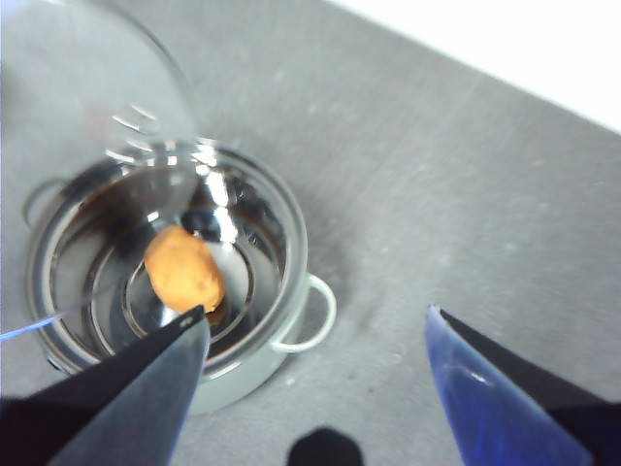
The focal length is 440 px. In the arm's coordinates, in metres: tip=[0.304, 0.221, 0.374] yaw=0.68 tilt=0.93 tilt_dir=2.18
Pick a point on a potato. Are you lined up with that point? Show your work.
Potato: at (185, 271)
Going straight down, the gripper lands at: (278, 445)
Gap right in the image ≈ -0.096 m
Gap up in the image ≈ 0.130 m
Image right, in the arm's axes = (cos(yaw), sin(yaw)) = (cos(0.68), sin(0.68)) = (0.778, 0.629)
Image up, in the arm's axes = (-sin(yaw), cos(yaw)) = (-0.629, 0.778)
Move = gap right × image right + gap up × image up = -0.096 × (0.778, 0.629) + 0.130 × (-0.629, 0.778) = (-0.156, 0.041) m
Goal = tip + move = (0.304, 0.221) + (-0.156, 0.041) = (0.148, 0.262) m
Length of the move = √((-0.156)² + 0.041²) = 0.161 m
Lined up (within 0.02 m)? 0.161 ≥ 0.02, so no
